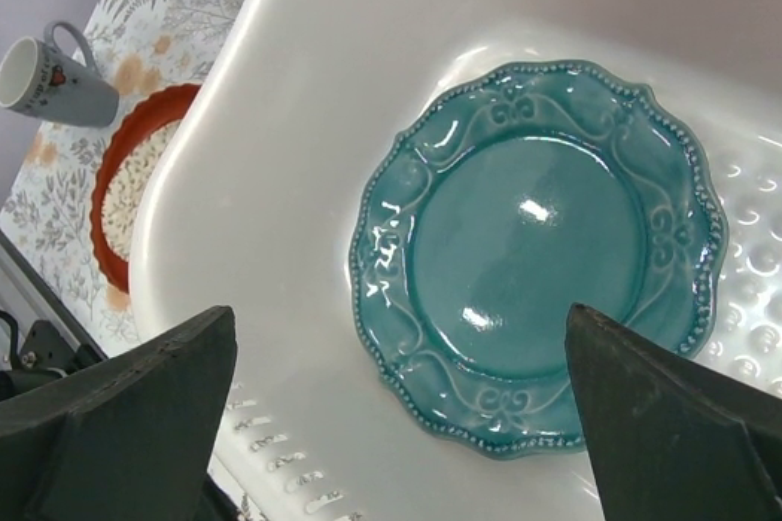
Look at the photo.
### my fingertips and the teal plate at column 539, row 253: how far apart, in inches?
6.8

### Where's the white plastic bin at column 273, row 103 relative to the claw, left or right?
left

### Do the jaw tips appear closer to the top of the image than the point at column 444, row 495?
yes

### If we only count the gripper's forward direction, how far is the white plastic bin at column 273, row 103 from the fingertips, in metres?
0.185

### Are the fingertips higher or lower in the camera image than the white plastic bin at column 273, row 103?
lower

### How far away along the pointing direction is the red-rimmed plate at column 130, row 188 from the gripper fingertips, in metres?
0.266

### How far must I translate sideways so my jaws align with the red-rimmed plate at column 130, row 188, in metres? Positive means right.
-0.229

